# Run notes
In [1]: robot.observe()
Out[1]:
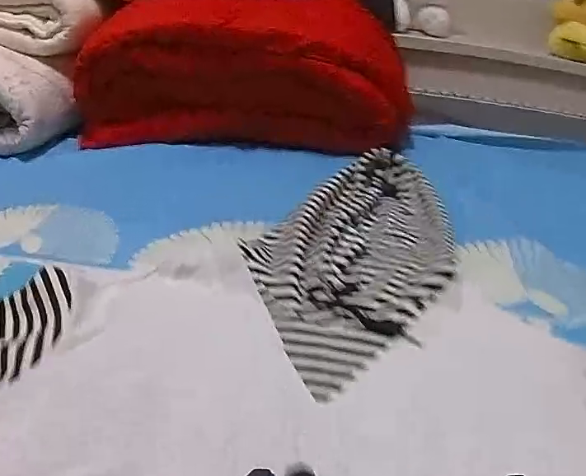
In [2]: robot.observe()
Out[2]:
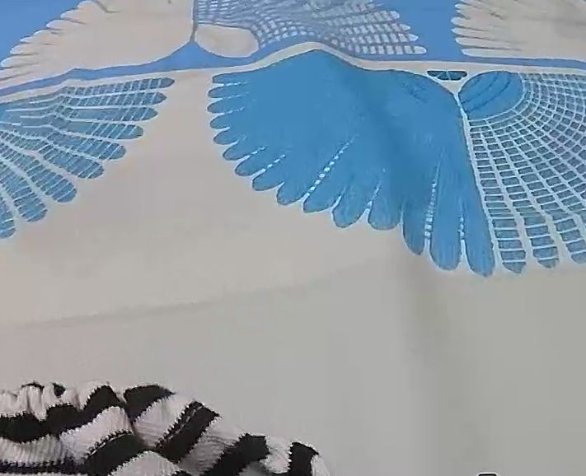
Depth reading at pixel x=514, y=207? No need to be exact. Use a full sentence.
From the viewpoint of this photo, pixel x=514, y=207 is 0.25 meters away.

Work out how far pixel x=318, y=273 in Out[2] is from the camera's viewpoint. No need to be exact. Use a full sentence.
The distance between the lens and pixel x=318, y=273 in Out[2] is 0.22 meters.

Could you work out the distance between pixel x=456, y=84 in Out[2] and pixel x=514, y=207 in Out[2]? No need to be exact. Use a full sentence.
The straight-line distance between pixel x=456, y=84 in Out[2] and pixel x=514, y=207 in Out[2] is 0.10 meters.

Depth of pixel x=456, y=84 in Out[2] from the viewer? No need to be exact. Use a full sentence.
From the lens, pixel x=456, y=84 in Out[2] is about 0.32 meters away.

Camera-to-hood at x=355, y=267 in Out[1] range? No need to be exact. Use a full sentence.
The hood at x=355, y=267 in Out[1] sits 0.64 meters from the camera.

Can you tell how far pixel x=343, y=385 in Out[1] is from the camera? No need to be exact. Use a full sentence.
The camera is separated from pixel x=343, y=385 in Out[1] by 0.48 meters.

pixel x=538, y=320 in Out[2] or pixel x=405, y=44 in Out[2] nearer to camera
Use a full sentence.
Between pixel x=405, y=44 in Out[2] and pixel x=538, y=320 in Out[2], the nearer to the camera turns out to be pixel x=538, y=320 in Out[2].

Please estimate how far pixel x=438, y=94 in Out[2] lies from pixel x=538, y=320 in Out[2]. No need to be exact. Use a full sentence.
From pixel x=438, y=94 in Out[2] to pixel x=538, y=320 in Out[2] it is 0.15 meters.

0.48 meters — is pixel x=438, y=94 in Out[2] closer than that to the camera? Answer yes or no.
yes

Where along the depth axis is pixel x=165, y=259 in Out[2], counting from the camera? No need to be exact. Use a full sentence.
Along the camera's viewing axis, pixel x=165, y=259 in Out[2] is 0.23 meters out.

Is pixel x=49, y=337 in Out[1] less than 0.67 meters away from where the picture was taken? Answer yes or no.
yes

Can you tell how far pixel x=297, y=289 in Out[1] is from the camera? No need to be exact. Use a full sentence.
Looking through the camera, pixel x=297, y=289 in Out[1] is about 0.60 meters away.

